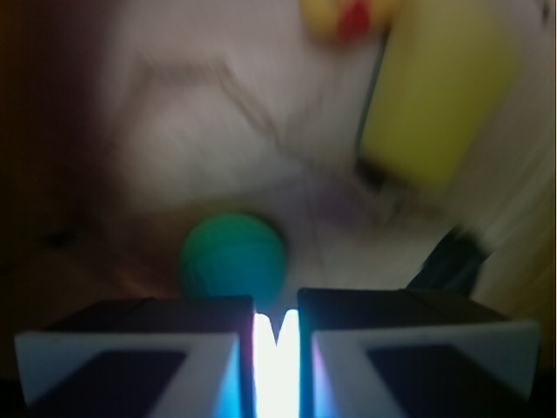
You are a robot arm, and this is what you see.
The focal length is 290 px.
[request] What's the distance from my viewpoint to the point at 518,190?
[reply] 117 mm
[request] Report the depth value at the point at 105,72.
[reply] 111 mm
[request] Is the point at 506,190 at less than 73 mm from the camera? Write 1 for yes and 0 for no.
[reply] 0
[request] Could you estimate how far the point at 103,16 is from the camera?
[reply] 101 mm
